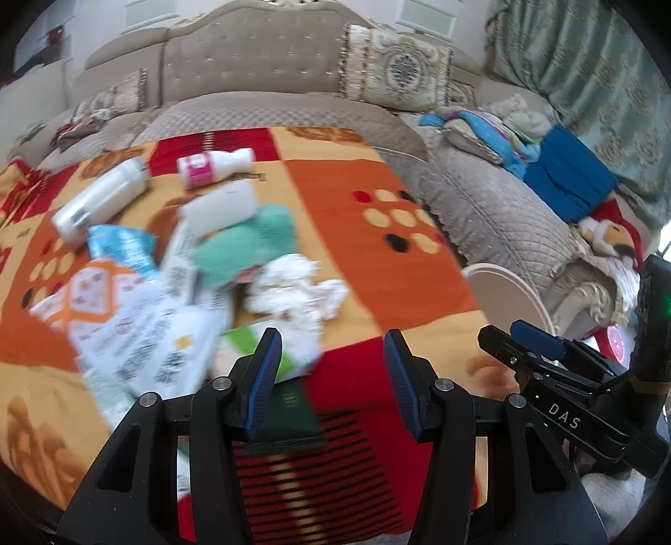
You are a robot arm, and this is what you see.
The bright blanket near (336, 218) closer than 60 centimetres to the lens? Yes
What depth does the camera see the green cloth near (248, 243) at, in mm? Approximately 189 millimetres
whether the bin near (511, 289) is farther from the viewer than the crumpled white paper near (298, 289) Yes
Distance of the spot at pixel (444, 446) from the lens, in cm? Approximately 5.0 centimetres
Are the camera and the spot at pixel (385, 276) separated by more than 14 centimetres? Yes
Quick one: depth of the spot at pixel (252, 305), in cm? Approximately 20.1 centimetres
